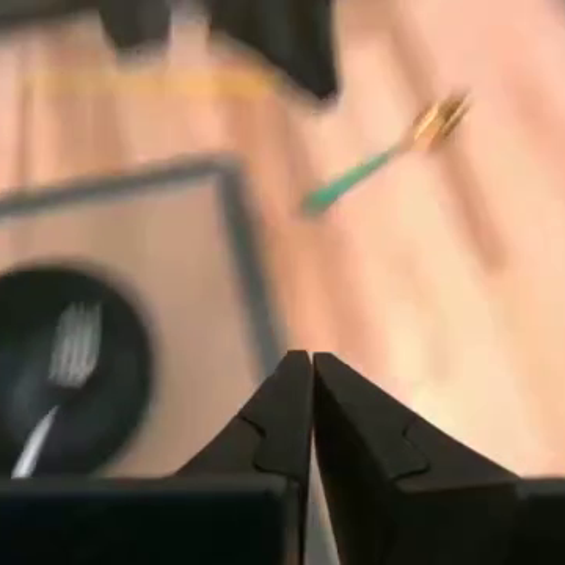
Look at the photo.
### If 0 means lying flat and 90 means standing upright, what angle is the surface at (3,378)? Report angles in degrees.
35

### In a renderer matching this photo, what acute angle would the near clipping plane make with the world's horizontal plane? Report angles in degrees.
24

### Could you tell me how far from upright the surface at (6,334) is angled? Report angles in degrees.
34

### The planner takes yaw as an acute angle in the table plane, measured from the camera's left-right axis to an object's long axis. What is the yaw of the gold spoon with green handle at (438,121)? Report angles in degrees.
40

